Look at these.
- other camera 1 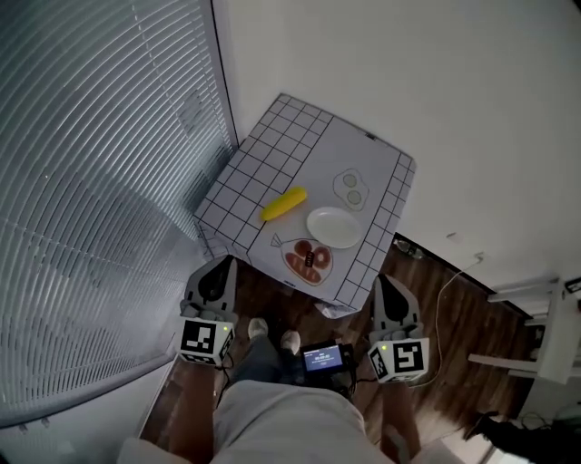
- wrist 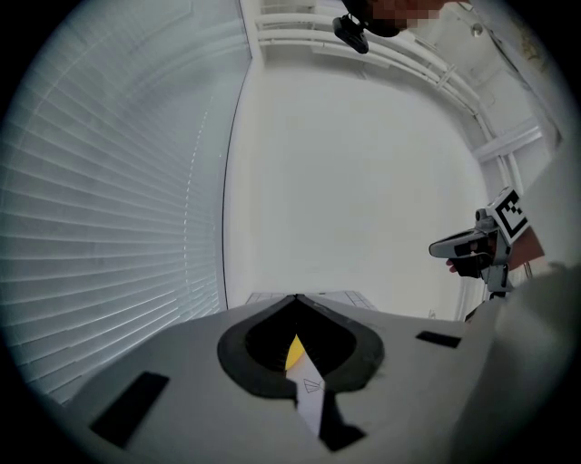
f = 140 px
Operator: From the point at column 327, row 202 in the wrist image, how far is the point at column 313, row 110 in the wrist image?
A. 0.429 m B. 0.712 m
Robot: B
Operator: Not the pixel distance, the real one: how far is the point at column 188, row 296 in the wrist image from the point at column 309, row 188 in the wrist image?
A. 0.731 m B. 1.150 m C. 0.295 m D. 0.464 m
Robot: A
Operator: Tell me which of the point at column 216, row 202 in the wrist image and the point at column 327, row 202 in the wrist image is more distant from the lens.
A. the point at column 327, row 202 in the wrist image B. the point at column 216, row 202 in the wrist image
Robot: A
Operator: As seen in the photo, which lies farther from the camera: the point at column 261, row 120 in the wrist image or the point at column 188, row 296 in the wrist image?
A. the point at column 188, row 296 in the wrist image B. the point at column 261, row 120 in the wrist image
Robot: B
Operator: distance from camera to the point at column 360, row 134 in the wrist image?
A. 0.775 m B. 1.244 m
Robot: A
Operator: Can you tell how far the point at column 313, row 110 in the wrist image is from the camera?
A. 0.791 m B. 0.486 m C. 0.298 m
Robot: A
